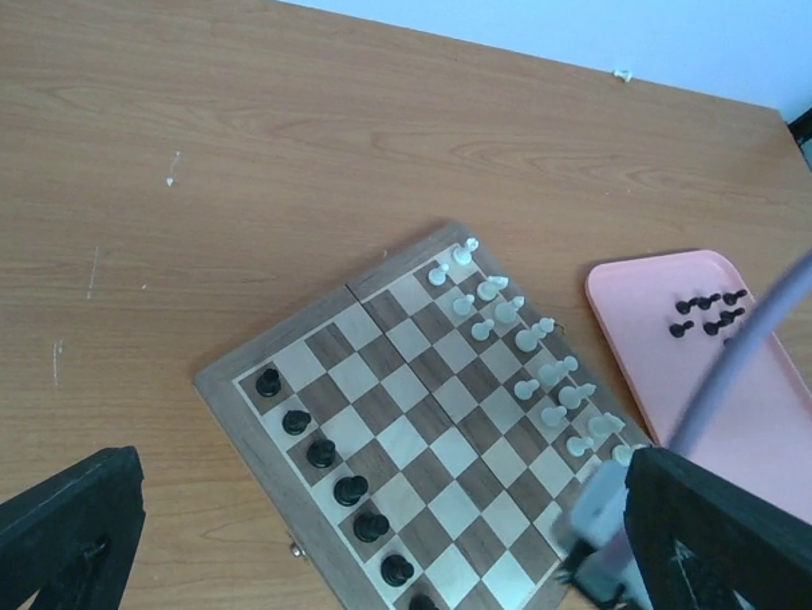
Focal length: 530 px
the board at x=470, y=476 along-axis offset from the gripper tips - 23.0 cm
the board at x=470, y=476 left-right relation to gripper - right
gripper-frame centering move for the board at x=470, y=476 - right 6.6 cm / down 22.4 cm
